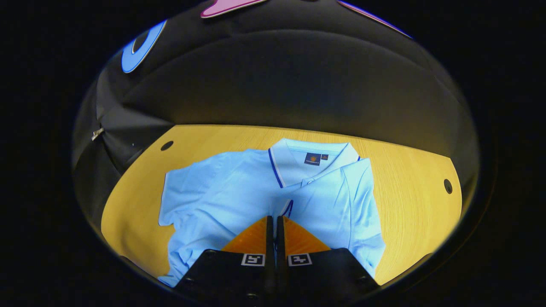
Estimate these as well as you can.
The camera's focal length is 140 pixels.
Query: The spot at pixel (318, 209) is how far from the camera in centimetres? Say it as you would aloud.
Result: Sixteen centimetres.
Query: What is the distance between the camera and the spot at pixel (214, 81) in centimetres? Say it as you would aloud.
Result: Twenty centimetres.
Query: the depth at the spot at pixel (228, 213) in centimetres? Say it as you would aloud.
Result: Sixteen centimetres.
Query: Please report the distance between the lens and the spot at pixel (165, 142). In centimetres, please. Say it as you would aloud.
Result: Thirty-three centimetres.
Query: Please tell me the depth of the spot at pixel (248, 236) as seen from the camera. In centimetres, please. Say it as you would aloud.
Result: Nine centimetres.
Query: Is the spot at pixel (344, 230) or is the spot at pixel (269, 239) the farther one from the camera?
Result: The spot at pixel (344, 230).
